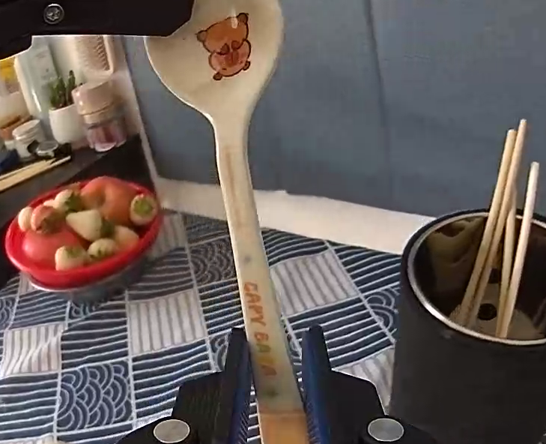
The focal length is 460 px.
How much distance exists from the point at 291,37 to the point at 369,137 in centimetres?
13.8

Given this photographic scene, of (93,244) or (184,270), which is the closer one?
(93,244)

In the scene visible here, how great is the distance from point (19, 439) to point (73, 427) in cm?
5.5

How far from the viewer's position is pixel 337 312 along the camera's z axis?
0.413 metres

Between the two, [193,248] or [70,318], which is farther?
[193,248]

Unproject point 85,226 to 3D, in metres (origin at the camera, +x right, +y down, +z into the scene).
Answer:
(-0.188, 0.004, 0.435)

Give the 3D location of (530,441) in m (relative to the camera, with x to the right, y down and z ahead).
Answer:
(0.140, 0.118, 0.201)

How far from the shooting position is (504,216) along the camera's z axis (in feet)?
0.749

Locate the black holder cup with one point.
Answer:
[493,329]

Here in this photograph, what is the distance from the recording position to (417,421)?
21.9 cm

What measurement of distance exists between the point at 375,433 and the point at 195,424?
0.111 feet

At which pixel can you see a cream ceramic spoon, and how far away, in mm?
(228, 44), 120 mm

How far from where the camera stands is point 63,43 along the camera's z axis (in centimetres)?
65.9

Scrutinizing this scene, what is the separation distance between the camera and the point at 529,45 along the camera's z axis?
345 mm

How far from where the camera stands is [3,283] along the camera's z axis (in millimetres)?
520

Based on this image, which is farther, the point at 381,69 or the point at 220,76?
the point at 381,69

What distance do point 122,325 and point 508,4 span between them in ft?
1.547

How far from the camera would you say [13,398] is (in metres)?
0.357

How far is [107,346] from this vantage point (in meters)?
0.409
